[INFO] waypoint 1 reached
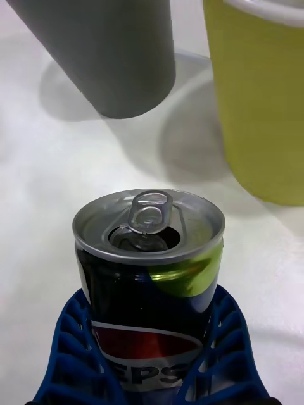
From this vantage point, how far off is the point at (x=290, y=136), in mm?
173

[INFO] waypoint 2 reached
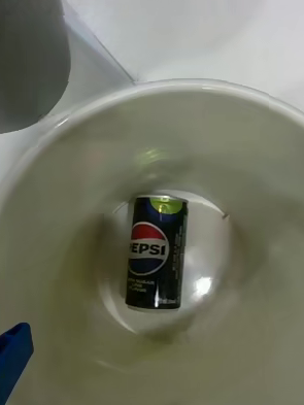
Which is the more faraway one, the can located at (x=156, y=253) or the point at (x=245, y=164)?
can located at (x=156, y=253)

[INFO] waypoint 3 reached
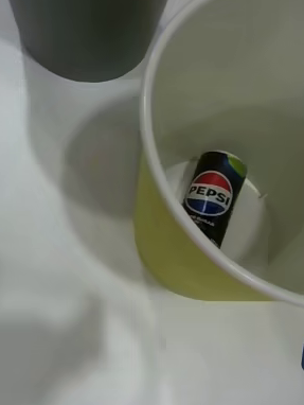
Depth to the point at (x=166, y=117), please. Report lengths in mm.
333

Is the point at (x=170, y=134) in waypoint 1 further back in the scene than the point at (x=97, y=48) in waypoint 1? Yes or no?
yes

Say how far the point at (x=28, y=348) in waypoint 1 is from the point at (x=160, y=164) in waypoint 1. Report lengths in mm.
284

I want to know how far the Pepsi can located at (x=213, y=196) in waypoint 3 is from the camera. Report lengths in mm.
399

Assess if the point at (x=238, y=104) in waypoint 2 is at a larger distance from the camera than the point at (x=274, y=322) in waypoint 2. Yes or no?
no

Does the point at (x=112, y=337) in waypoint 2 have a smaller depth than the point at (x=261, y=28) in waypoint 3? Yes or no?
no

